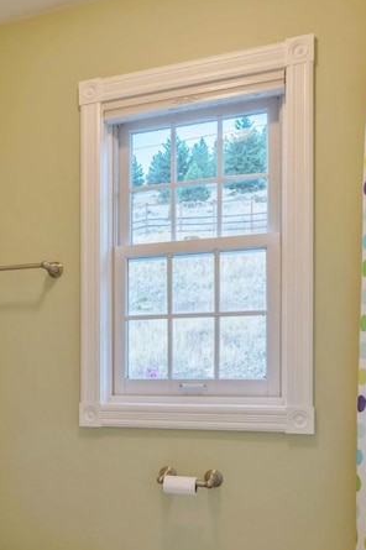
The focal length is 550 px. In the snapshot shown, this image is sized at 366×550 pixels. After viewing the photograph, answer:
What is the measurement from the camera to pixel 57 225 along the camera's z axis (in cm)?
205

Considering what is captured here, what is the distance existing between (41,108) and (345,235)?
1.18m

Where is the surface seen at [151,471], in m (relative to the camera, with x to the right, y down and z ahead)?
(-0.11, 0.68, 1.82)

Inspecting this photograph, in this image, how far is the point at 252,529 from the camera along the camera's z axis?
67.9 inches

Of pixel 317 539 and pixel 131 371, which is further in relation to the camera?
pixel 131 371

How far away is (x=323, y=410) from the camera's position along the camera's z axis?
68.9 inches

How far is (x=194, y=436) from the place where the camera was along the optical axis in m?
1.82

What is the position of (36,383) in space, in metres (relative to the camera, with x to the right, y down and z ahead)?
(-0.55, 0.41, 1.97)

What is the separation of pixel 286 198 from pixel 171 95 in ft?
1.80

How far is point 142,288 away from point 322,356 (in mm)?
668

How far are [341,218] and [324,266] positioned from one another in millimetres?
153

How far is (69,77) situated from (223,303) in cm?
100

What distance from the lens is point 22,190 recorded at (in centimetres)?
211

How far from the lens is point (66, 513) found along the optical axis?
6.08ft

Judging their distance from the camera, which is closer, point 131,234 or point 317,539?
point 317,539

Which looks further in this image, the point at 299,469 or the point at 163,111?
the point at 163,111

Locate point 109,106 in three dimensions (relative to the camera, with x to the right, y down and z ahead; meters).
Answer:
(-0.28, -0.59, 2.10)

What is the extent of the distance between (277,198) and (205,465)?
3.05ft

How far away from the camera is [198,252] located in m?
2.02

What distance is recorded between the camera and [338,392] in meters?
1.75

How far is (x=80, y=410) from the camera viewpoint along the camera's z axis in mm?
1893
